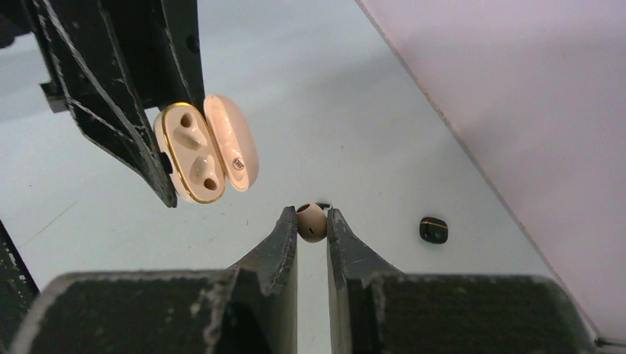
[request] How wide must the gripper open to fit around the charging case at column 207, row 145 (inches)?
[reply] About 1.6 in across.
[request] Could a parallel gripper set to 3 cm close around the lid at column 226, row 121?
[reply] yes
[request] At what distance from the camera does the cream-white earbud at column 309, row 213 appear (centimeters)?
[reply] The depth is 14.0 cm.
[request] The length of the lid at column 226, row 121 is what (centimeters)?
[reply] I'd put the lid at column 226, row 121 at 4.8 cm.
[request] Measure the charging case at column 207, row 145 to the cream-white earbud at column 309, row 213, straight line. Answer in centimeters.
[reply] roughly 6.8 cm
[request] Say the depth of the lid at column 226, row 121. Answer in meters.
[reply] The camera is 0.160 m from the lid at column 226, row 121.
